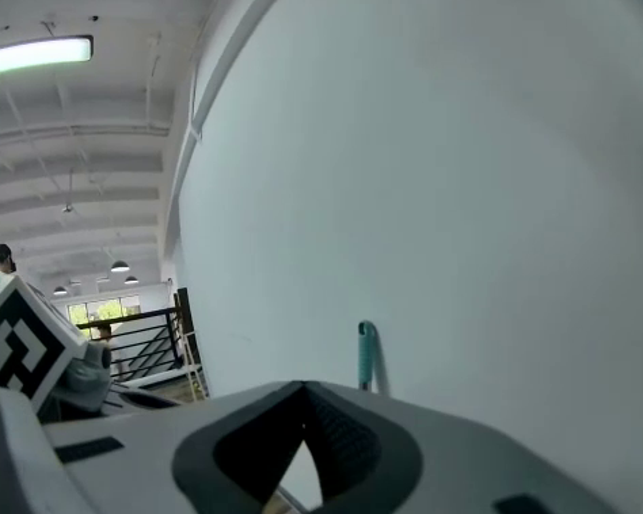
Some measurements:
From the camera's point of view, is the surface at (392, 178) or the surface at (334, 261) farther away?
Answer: The surface at (334, 261) is deeper.
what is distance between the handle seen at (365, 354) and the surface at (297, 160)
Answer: 404 mm or so.
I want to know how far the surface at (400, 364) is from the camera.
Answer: I'd estimate 271 mm.
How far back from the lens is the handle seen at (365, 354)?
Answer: About 296 mm.
